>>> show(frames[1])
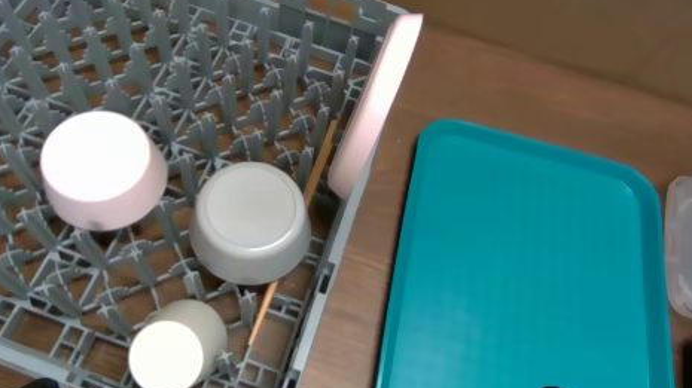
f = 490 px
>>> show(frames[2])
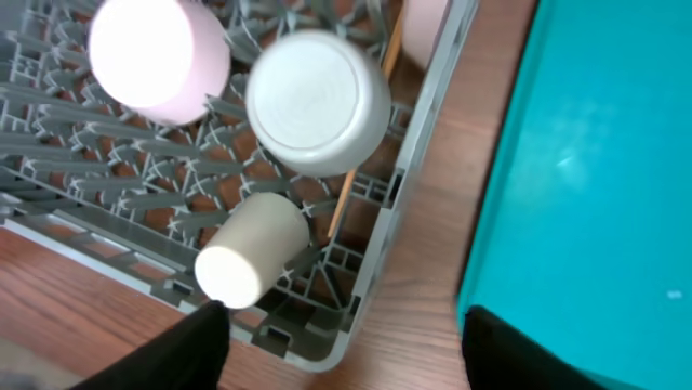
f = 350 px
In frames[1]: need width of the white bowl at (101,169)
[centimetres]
10.5 cm
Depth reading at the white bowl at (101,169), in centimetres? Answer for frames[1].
43.7 cm
